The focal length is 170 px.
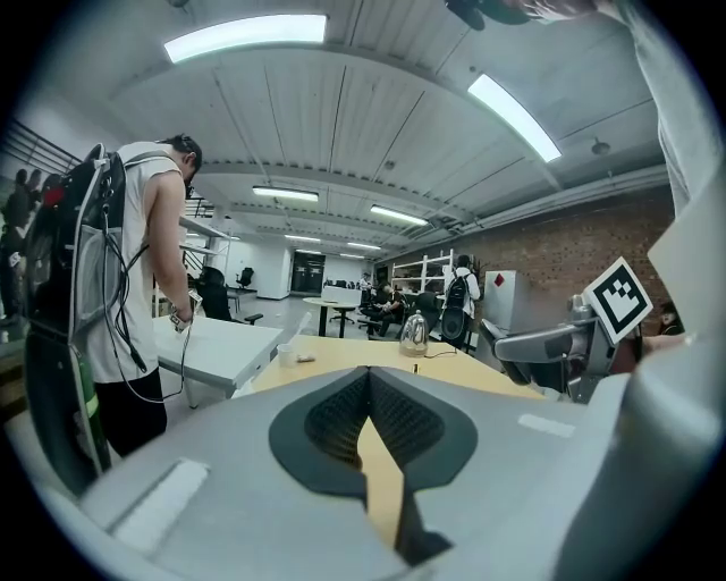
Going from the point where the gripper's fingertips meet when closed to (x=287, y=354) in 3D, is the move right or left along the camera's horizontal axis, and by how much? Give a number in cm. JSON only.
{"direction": "left", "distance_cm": 29.4}

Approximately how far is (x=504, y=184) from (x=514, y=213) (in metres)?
0.497

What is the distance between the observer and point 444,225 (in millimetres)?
3597

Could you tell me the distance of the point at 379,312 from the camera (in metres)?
3.530

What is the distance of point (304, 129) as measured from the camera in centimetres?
159.1

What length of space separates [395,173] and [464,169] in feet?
3.376

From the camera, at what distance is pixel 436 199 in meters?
2.925

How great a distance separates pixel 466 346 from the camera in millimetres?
2773

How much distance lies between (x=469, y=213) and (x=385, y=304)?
261.2cm

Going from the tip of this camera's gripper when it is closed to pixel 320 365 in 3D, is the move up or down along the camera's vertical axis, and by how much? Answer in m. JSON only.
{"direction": "down", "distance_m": 0.274}

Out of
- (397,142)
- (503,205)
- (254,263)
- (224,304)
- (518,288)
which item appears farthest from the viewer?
(254,263)

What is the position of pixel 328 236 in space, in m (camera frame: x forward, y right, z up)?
(4.946, -1.096, 1.432)

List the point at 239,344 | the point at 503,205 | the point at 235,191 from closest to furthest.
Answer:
the point at 239,344, the point at 503,205, the point at 235,191

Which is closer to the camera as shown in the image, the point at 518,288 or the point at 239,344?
the point at 239,344

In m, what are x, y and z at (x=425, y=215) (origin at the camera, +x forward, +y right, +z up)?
(3.656, 1.392, 1.596)

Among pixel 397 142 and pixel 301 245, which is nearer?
pixel 397 142

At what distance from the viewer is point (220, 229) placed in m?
3.323

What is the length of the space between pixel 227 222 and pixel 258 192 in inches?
119.76

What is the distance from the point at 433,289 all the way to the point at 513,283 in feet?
6.642

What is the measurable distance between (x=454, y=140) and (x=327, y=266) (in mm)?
4611

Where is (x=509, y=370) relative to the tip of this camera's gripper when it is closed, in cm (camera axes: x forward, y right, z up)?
(4.3, 16.1, -4.7)

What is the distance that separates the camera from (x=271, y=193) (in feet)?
8.319

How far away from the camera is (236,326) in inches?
34.44

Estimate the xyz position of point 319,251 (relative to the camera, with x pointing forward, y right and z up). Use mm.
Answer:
(5147, -1417, 1029)

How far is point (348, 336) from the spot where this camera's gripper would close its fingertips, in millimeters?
3484

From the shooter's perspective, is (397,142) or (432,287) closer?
(397,142)

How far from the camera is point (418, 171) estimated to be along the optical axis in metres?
2.247
